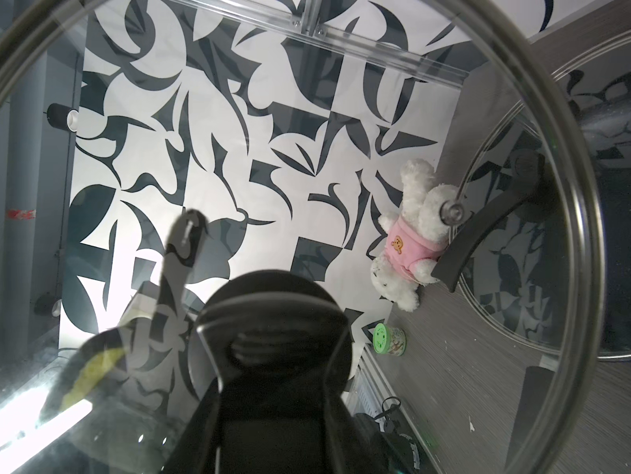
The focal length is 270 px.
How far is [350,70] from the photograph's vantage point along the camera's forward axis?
701mm

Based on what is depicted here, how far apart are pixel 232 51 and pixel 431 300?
73.6 cm

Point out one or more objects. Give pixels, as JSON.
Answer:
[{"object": "cloth", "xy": [95, 365]}]

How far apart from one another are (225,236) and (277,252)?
5.98 inches

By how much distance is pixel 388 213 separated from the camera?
69.6 cm

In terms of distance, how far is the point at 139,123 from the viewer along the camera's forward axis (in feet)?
2.090

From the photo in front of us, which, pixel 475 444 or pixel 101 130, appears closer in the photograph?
pixel 475 444

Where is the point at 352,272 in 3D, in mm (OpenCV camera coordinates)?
(102, 96, 788)

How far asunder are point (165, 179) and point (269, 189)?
0.283 m

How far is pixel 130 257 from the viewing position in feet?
2.221

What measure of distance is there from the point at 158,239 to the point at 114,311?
0.802 feet

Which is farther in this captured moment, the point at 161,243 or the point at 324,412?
the point at 161,243

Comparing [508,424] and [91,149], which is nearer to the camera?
[508,424]

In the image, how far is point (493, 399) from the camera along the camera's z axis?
0.442 metres

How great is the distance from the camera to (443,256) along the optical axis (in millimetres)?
341

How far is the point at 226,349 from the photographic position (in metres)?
0.080

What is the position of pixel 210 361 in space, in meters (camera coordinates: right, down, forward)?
(-0.034, 0.037, 0.081)

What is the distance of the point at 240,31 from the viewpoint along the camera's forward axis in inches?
25.56
